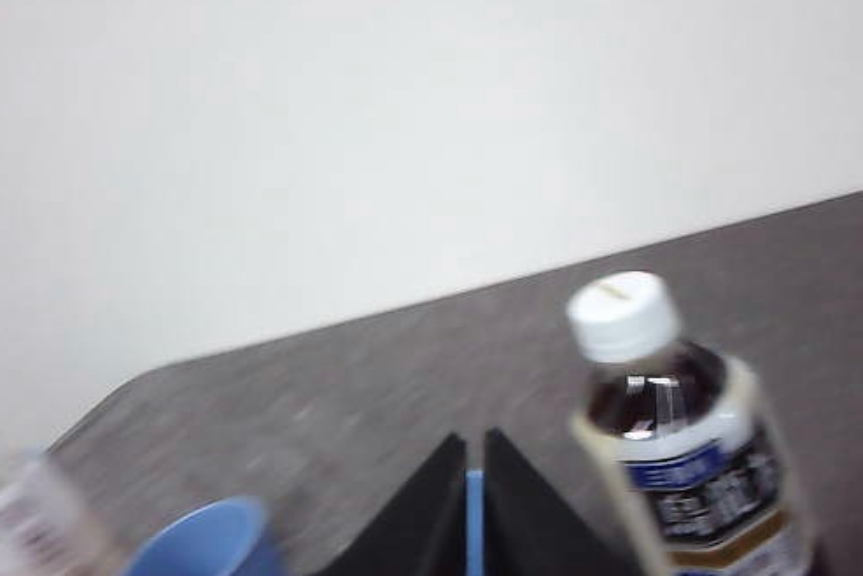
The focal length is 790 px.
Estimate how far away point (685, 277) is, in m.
0.69
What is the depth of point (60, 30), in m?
0.88
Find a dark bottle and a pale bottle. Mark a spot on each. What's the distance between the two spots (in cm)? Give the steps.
Dark bottle: at (695, 466), depth ~ 23.8 cm
Pale bottle: at (9, 552), depth ~ 42.7 cm
Difference in the image plane ~ 33.0 cm
Depth difference = 42.7 - 23.8 = 18.9 cm
Distance = sqrt(difference in the image plane**2 + depth difference**2) = sqrt(33.0**2 + 18.9**2) = 38.0 cm
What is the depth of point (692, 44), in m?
0.69
